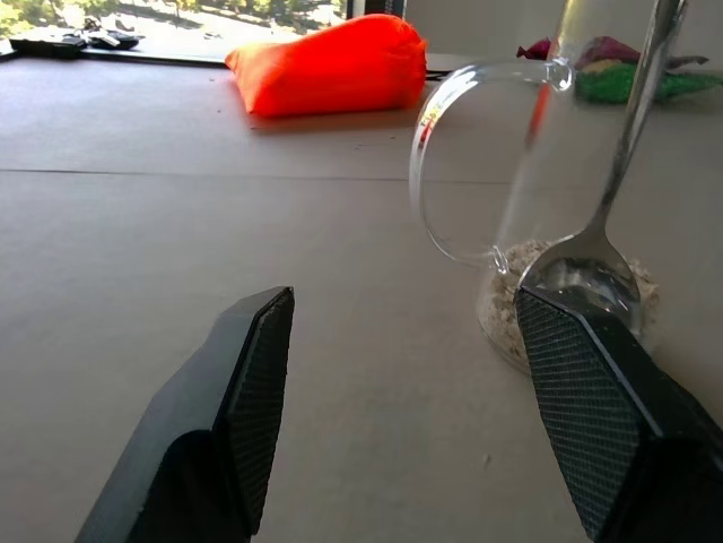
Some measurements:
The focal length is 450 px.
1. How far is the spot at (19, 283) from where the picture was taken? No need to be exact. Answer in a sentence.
The estimated depth of the spot at (19, 283) from the camera is 6 inches.
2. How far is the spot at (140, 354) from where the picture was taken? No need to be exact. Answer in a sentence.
The estimated depth of the spot at (140, 354) from the camera is 5 inches.
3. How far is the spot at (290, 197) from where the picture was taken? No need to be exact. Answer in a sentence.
The estimated depth of the spot at (290, 197) from the camera is 9 inches.
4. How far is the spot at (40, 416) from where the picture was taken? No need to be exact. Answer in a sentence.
The estimated depth of the spot at (40, 416) from the camera is 4 inches.
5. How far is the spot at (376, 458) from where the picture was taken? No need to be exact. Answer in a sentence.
The estimated depth of the spot at (376, 458) from the camera is 4 inches.
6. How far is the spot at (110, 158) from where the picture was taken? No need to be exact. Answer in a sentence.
The estimated depth of the spot at (110, 158) from the camera is 10 inches.
